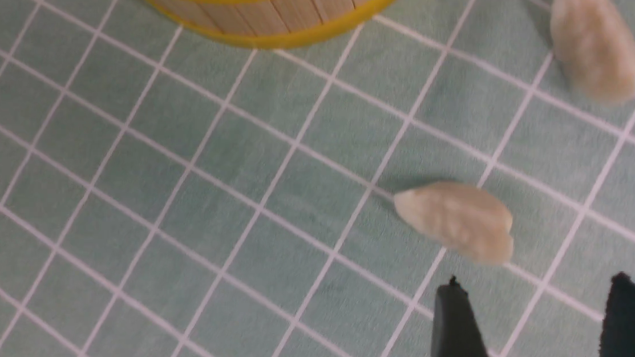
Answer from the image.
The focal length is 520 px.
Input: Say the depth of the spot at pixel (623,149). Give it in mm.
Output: approximately 252 millimetres
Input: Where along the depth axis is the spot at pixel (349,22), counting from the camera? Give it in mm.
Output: approximately 287 millimetres
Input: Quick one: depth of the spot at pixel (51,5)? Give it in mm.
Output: approximately 340 millimetres
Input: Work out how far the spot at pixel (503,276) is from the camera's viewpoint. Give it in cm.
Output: approximately 25.5 centimetres
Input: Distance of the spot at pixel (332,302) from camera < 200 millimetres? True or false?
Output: false
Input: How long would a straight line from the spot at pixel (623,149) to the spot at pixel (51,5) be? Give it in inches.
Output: approximately 13.6 inches
